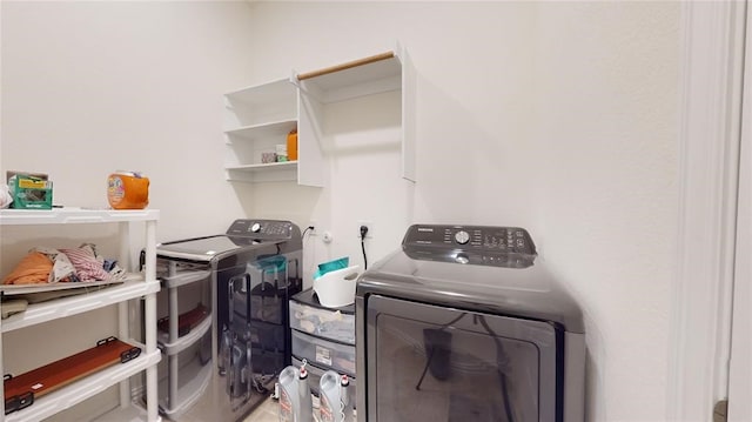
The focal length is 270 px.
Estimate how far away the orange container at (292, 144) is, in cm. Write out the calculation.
Opposite edges: (292, 129), (292, 161)
Real size ~ 21.0 cm
Apparent size = 161 - 129 = 32 px
Distance from the camera = focal length * real size / apparent size = 270 * 21.0 / 32 = 177.2 cm
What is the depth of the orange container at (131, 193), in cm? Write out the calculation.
Opposite edges: (106, 190), (149, 190)
Real size ~ 18.3 cm
Apparent size = 149 - 106 = 43 px
Distance from the camera = focal length * real size / apparent size = 270 * 18.3 / 43 = 114.9 cm
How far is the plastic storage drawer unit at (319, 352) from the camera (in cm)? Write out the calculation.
Opposite edges: (291, 345), (355, 361)
Real size ~ 32.9 cm
Apparent size = sqrt((355 - 291)**2 + (361 - 345)**2) = 66 px
Distance from the camera = focal length * real size / apparent size = 270 * 32.9 / 66 = 134.6 cm
